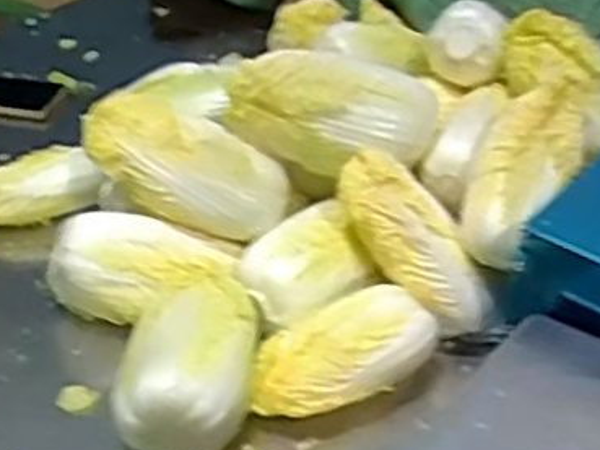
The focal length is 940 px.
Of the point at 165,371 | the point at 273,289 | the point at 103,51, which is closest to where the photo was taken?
the point at 165,371

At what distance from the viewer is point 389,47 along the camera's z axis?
0.990 m

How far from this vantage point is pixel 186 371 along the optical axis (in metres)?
0.741

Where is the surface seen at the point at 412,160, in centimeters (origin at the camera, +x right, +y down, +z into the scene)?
(10.0, -5.8, 85.2)

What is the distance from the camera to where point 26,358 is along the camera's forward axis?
0.830 meters

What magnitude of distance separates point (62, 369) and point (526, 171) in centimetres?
43.7

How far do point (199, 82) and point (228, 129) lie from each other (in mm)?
78

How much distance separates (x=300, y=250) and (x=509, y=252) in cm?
18.7

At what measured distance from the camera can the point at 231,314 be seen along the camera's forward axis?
0.795 m

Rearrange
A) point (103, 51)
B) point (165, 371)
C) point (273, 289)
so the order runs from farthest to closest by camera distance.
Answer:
point (103, 51), point (273, 289), point (165, 371)

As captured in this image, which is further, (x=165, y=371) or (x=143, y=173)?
(x=143, y=173)

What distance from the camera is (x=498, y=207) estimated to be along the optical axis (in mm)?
805

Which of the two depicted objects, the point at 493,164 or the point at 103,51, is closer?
the point at 493,164

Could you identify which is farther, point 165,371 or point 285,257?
point 285,257

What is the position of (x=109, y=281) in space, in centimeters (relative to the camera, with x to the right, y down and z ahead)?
(-17.2, 5.1, 83.8)

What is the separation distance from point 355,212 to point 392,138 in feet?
0.254

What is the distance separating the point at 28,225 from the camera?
98.7cm

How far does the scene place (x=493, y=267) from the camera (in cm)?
82.2

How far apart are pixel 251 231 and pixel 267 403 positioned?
0.586 feet

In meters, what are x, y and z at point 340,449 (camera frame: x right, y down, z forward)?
(0.033, 0.183, 0.755)

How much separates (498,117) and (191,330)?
33.3 cm

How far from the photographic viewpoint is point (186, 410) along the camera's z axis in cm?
72.4

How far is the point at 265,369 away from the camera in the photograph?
2.568 feet
